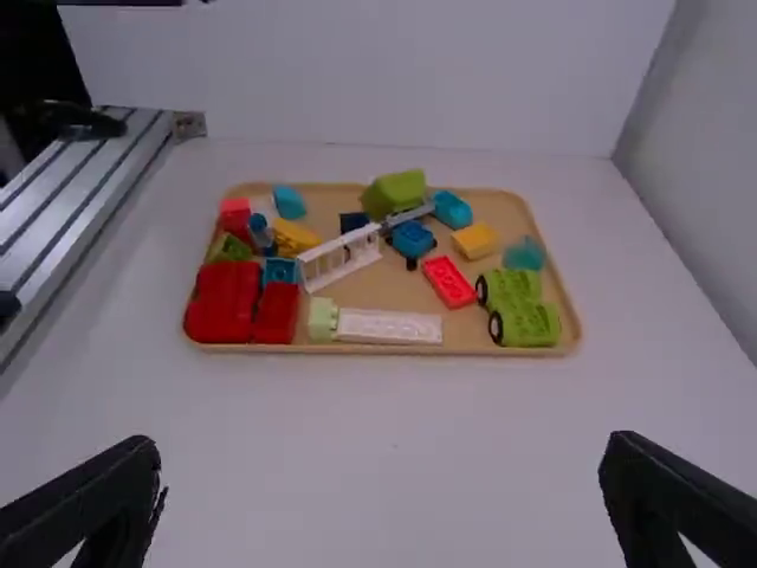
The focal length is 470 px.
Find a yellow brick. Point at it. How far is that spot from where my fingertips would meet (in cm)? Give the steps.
Where the fingertips would meet: at (383, 459), depth ≈ 9.5 cm
Yellow brick: at (476, 240), depth ≈ 51.5 cm
Ahead = object depth - fingertip depth = 51.5 - 9.5 = 42.0 cm
Right of the fingertips ≈ 10.6 cm
Down from the fingertips ≈ -8.9 cm
Total distance = √(ahead² + right² + down²) = √(42.0² + 10.6² + (-8.9)²) = 44.2 cm
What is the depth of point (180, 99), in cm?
66.6
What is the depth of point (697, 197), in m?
0.56
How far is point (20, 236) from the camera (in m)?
0.46
